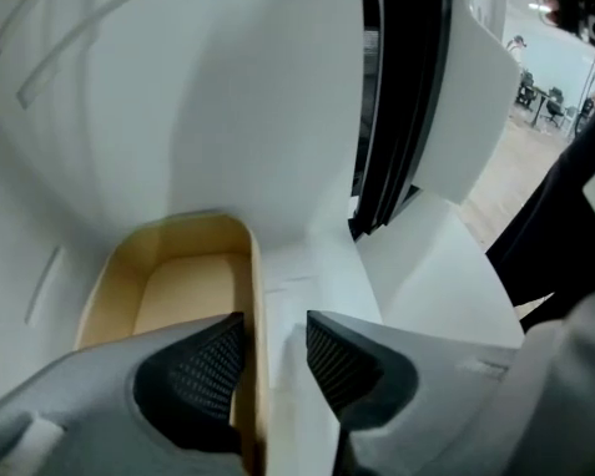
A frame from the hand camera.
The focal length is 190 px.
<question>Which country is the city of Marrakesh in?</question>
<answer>Morocco</answer>
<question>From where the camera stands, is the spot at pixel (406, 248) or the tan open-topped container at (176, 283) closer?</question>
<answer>tan open-topped container at (176, 283)</answer>
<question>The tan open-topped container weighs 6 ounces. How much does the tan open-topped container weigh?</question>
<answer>It weighs 6 ounces.</answer>
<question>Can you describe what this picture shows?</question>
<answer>A gripper with two grey fingers and black textured pads is positioned near a tan open-topped container in a white space, with part of a room with chairs visible in the background.</answer>
